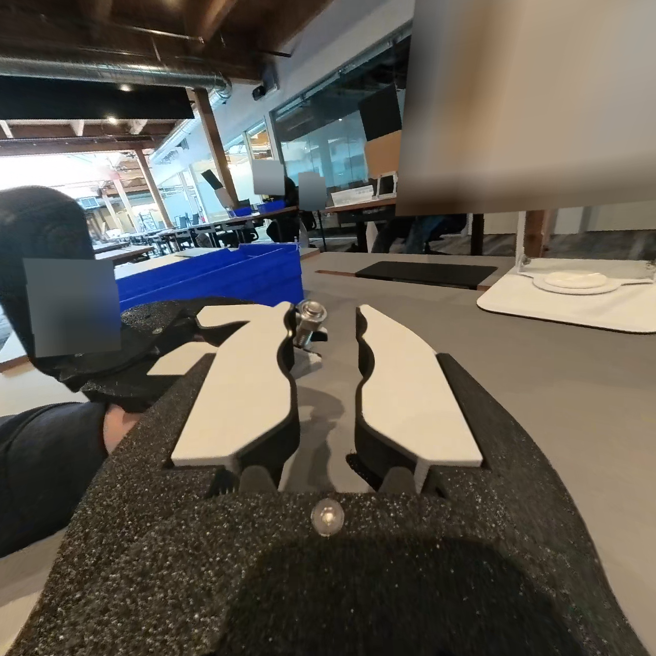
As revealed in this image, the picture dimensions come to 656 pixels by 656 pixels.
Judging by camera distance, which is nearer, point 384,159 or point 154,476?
point 154,476

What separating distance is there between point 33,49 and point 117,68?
30.05 inches

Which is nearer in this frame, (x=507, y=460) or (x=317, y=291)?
(x=507, y=460)

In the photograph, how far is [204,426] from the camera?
0.069 metres

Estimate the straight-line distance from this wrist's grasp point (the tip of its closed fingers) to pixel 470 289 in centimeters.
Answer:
34.9

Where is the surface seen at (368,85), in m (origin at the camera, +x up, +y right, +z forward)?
(3.443, 0.570, 3.909)

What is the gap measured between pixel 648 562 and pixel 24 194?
1.061ft

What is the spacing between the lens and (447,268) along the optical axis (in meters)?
0.517

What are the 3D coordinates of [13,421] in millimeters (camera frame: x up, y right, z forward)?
(-65, -221, 193)

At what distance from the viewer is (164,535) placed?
0.151 feet

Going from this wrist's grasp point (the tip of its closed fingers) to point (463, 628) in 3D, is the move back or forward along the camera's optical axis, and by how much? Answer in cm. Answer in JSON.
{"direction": "back", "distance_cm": 10.6}

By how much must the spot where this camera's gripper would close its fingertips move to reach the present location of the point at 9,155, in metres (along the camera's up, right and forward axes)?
(2.973, -5.518, 4.629)

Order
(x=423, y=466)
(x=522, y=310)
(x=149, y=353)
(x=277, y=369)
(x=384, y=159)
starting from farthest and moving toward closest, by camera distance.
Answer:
1. (x=384, y=159)
2. (x=522, y=310)
3. (x=149, y=353)
4. (x=277, y=369)
5. (x=423, y=466)

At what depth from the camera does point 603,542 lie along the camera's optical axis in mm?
129

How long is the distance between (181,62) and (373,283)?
5.600 meters

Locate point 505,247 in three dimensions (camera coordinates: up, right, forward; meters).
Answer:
(0.857, 1.883, 2.921)

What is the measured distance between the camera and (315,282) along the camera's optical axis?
59.5 cm

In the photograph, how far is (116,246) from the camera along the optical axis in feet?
12.173

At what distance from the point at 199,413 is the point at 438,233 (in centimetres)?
255.1

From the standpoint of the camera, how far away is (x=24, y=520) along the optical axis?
179 mm

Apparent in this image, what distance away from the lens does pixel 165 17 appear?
12.270 feet

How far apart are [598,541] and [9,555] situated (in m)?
0.341

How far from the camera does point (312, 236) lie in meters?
4.962

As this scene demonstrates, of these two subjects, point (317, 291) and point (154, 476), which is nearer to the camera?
point (154, 476)

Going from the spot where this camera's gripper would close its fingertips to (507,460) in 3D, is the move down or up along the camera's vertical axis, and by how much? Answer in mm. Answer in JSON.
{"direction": "down", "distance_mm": 40}

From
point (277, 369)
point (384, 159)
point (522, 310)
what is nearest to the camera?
point (277, 369)

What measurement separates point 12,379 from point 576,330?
764 mm
